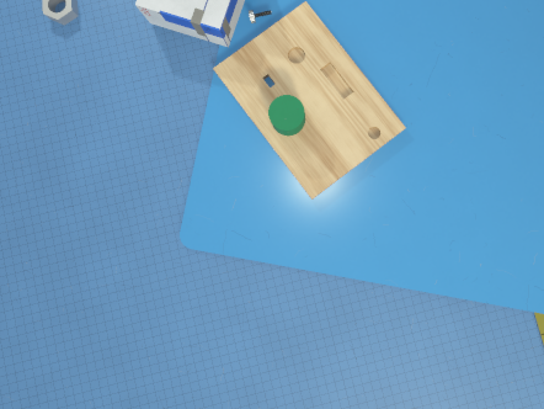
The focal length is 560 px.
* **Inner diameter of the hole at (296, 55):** 2 centimetres
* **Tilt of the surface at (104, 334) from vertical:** 90 degrees
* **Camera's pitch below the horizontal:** 84 degrees
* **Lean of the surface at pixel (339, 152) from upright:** 90 degrees
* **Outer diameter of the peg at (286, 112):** 4 centimetres
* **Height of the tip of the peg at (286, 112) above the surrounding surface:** 3 centimetres
